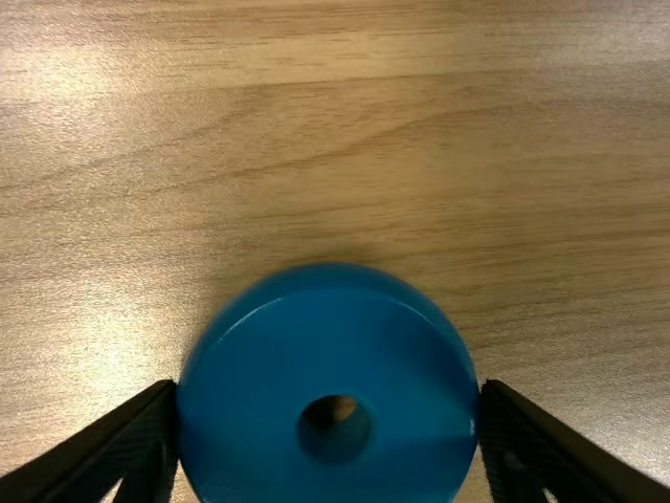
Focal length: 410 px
distance from camera to the spot at pixel (x=556, y=221)? -> 10.4 centimeters.
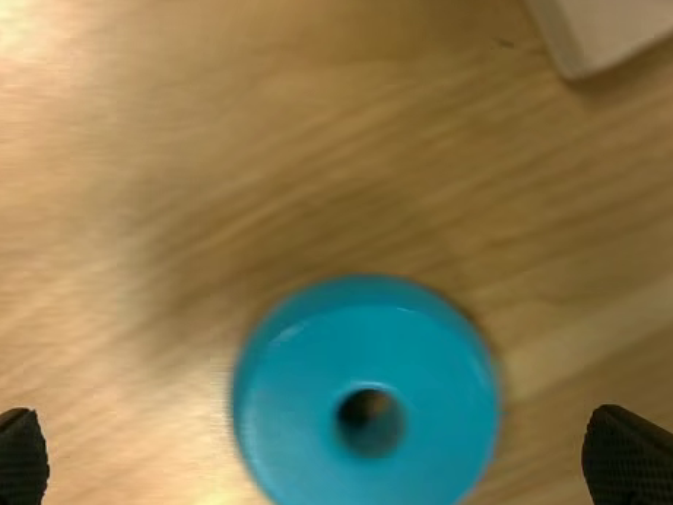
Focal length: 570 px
distance from camera to the spot at pixel (x=136, y=194)? -> 13.5 centimeters.
